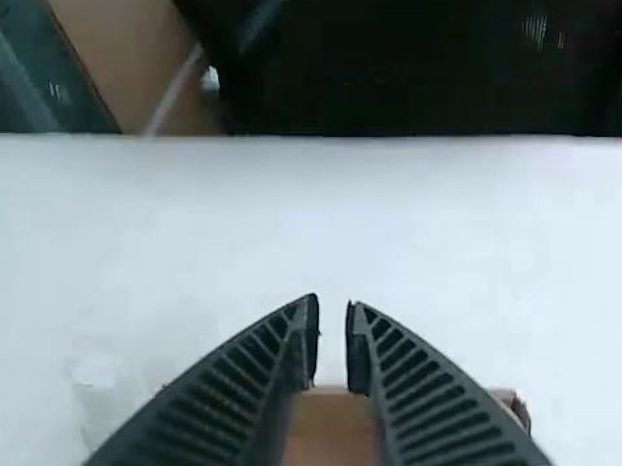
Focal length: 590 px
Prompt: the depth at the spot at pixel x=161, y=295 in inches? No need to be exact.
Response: I'd estimate 17 inches.

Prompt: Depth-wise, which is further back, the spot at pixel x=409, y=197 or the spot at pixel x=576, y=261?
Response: The spot at pixel x=409, y=197, by depth.

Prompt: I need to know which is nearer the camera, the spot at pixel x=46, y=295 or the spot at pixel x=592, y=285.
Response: The spot at pixel x=592, y=285 is the nearer one.

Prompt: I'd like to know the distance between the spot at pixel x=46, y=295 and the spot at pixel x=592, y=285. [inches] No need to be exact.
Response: About 15 inches apart.

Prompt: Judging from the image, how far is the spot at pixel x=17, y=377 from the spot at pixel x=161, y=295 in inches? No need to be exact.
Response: About 4 inches, straight-line.

